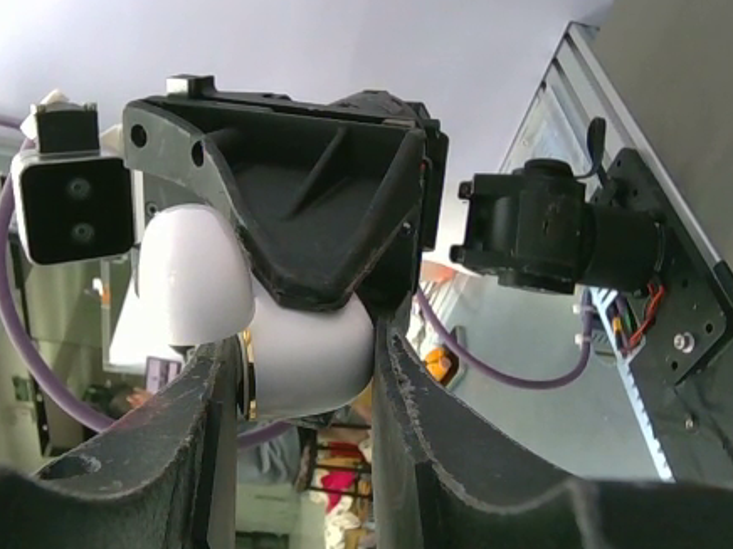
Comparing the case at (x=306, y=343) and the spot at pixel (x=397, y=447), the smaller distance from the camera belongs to the spot at pixel (x=397, y=447).
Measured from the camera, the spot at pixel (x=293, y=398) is 133 mm away.
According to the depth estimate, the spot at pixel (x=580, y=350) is 568 mm from the camera.
